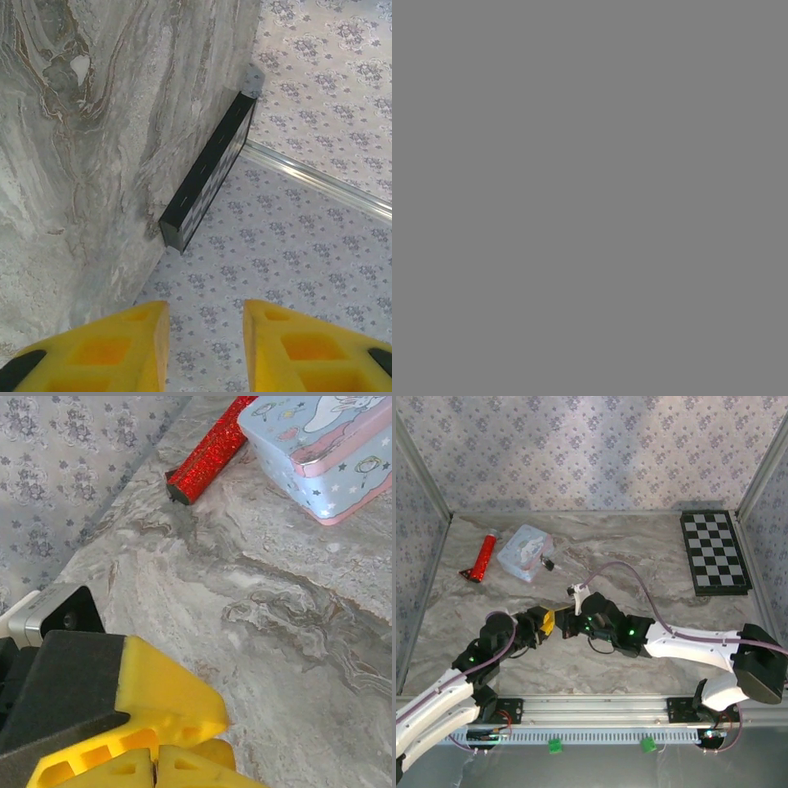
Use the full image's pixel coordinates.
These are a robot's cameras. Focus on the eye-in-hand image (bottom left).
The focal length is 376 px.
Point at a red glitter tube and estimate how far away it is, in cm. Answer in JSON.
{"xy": [211, 453], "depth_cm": 43.5}
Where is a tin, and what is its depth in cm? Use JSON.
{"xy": [326, 443], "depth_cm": 28.0}
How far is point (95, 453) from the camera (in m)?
0.590
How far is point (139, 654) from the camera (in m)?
0.119
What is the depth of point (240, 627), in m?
0.333
